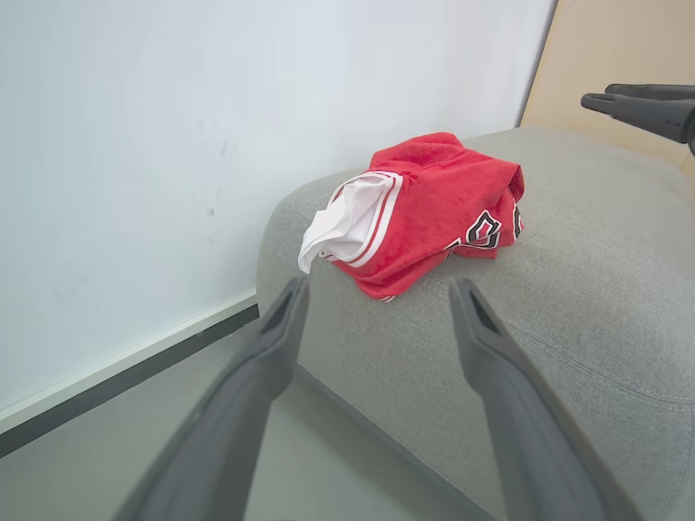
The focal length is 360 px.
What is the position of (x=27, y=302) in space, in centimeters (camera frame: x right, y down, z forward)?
(-37.5, 4.9, 42.2)

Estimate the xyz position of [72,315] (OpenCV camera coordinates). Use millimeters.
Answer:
(-354, 72, 465)

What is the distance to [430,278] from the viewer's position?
35.3cm

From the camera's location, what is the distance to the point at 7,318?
0.413 meters

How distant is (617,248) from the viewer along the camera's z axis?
0.382m

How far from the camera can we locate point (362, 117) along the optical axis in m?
0.720

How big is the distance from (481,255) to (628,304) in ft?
0.486

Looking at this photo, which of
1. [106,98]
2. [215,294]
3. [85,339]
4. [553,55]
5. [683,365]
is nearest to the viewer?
[683,365]

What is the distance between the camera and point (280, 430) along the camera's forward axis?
0.524 meters

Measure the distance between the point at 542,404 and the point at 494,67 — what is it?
1.236 meters

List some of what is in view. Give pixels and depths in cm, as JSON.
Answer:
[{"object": "tan panel", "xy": [638, 50], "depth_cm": 104.1}, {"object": "seat", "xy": [601, 289], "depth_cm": 32.1}]

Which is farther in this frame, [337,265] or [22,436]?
[22,436]

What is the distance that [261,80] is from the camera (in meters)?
0.531

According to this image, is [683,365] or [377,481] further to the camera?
[377,481]

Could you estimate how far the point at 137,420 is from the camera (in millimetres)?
516

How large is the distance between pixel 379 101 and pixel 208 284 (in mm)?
498

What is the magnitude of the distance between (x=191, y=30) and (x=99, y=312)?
385 mm

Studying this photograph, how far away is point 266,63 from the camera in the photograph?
52.6 centimetres
